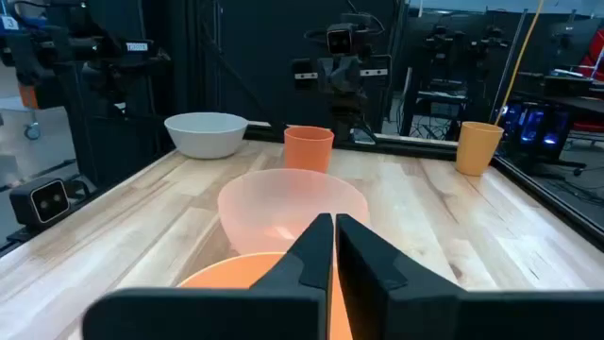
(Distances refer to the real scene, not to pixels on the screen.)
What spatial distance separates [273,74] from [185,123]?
67.3 centimetres

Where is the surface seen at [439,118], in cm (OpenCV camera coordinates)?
(118.4, -47.1, 266.0)

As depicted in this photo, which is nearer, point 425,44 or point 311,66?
point 311,66

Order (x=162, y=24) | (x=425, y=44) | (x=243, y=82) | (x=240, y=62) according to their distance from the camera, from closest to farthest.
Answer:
(x=243, y=82) < (x=240, y=62) < (x=162, y=24) < (x=425, y=44)

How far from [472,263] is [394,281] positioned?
0.377m

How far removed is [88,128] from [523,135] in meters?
3.618

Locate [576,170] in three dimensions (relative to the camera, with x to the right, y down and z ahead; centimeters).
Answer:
(266.7, -2.0, 296.3)

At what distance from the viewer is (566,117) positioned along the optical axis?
2.715 meters

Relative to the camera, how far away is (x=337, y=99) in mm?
671

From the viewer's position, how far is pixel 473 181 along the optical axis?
0.620m

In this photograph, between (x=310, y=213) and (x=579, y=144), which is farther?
(x=579, y=144)

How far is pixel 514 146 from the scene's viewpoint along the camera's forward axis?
115.78 inches

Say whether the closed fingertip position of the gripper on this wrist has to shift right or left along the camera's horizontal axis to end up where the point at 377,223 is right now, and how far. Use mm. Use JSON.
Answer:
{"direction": "right", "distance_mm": 98}

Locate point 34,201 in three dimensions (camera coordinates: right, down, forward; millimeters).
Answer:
(-314, 34, 353)

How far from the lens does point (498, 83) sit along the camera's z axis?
7.883 feet

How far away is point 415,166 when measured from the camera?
2.225 feet

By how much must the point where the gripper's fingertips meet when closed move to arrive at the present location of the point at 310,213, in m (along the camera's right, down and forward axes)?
(-0.001, 0.036, 0.291)

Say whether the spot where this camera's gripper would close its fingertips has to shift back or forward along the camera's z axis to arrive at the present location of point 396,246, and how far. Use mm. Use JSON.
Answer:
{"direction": "forward", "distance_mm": 288}

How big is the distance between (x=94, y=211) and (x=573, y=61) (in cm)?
341.4

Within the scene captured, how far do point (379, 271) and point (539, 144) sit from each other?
3.574m

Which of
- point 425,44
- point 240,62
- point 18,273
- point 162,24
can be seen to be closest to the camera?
point 18,273

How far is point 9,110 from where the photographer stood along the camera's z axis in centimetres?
262.6

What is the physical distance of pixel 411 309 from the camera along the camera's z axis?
0.049 metres

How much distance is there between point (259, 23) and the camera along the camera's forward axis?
3.985 feet

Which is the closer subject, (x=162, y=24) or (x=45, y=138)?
(x=162, y=24)

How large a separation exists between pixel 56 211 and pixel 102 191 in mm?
94

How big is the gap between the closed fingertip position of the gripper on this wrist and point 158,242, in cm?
32.6
